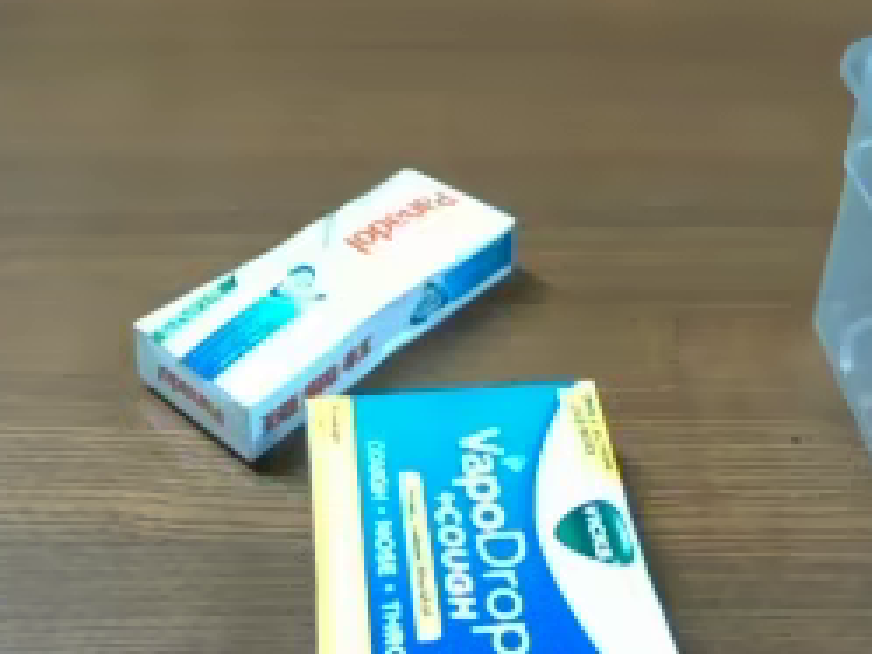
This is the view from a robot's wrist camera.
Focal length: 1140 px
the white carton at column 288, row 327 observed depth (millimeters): 328
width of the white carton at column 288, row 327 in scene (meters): 0.046
